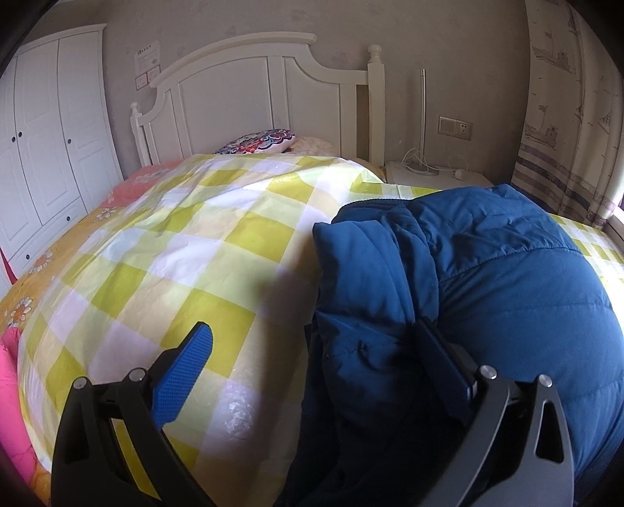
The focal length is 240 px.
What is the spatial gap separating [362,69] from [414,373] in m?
1.097

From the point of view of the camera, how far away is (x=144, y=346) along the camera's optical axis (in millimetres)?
133

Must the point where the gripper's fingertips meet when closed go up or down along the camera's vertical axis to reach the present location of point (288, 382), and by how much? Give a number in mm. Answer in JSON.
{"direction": "down", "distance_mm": 50}

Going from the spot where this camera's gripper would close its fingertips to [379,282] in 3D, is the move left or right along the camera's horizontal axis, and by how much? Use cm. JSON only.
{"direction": "right", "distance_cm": 3.2}

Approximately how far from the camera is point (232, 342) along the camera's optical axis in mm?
152

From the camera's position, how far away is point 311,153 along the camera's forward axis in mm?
845

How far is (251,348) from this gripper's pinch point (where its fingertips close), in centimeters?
5.5

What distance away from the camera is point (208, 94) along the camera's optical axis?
0.931 meters

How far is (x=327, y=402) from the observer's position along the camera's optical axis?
9.9cm

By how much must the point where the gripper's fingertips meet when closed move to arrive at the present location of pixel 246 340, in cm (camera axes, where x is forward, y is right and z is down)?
(2.6, -4.5, 2.3)

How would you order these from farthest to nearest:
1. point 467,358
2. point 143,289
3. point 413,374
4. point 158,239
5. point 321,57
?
point 321,57 → point 158,239 → point 143,289 → point 413,374 → point 467,358

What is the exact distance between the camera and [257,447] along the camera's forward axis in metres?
0.110

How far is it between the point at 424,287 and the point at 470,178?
1.015m

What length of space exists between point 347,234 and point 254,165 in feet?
0.935

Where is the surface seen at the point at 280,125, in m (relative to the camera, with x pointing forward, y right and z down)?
(0.986, -0.142, -0.610)

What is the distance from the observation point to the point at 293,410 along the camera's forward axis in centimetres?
13.6

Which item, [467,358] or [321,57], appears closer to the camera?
[467,358]

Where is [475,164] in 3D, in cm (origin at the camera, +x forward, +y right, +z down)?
(89.2, 78.3, -44.6)

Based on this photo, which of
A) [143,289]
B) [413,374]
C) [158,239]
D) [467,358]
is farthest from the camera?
[158,239]

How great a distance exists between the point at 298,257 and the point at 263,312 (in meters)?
0.070

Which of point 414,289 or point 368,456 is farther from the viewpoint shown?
point 414,289

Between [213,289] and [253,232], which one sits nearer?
[213,289]

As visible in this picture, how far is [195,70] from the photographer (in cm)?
84.0

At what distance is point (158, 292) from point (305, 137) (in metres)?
0.967

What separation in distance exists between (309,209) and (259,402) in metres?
0.218

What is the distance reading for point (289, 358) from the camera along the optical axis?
162 mm

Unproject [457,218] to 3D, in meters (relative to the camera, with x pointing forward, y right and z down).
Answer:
(0.142, 0.100, -0.027)
